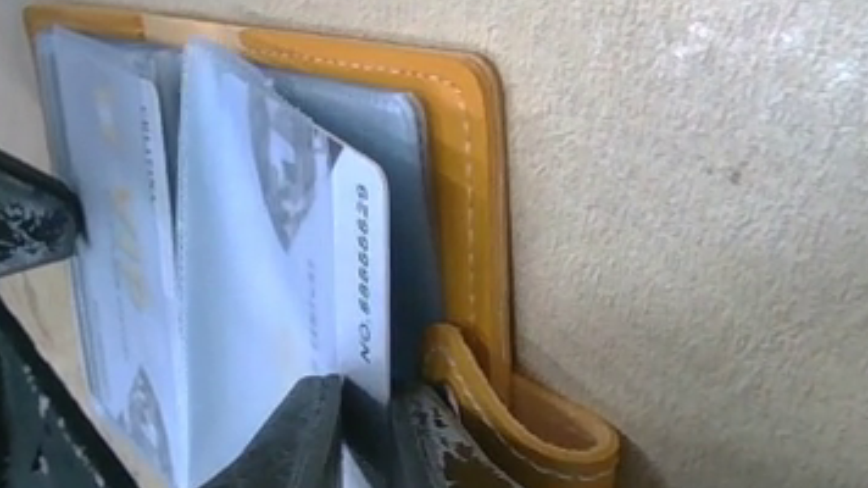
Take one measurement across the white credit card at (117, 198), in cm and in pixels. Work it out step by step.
Real size: about 9.5 cm
Edge pixels: (94, 43), (160, 475)
Size in the image = sqrt((160 - 94)^2 + (475 - 43)^2) = 437 px
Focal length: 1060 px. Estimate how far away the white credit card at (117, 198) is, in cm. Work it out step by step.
Distance = focal length * real size / size in the image = 1060 * 9.5 / 437 = 23.0 cm
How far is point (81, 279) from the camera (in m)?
0.247
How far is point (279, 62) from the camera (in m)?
0.165
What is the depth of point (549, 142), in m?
0.126
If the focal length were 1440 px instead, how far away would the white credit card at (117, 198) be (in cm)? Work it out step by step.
Distance = focal length * real size / size in the image = 1440 * 9.5 / 437 = 31.3 cm
